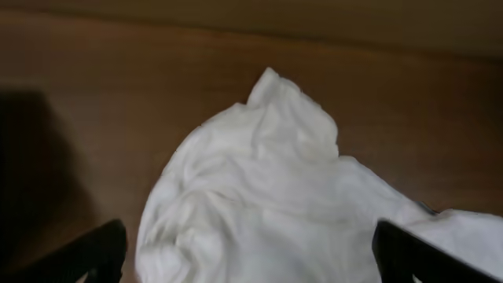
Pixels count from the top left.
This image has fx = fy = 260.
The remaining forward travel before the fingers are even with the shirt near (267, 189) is eighteen centimetres.
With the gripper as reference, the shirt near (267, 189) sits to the right.
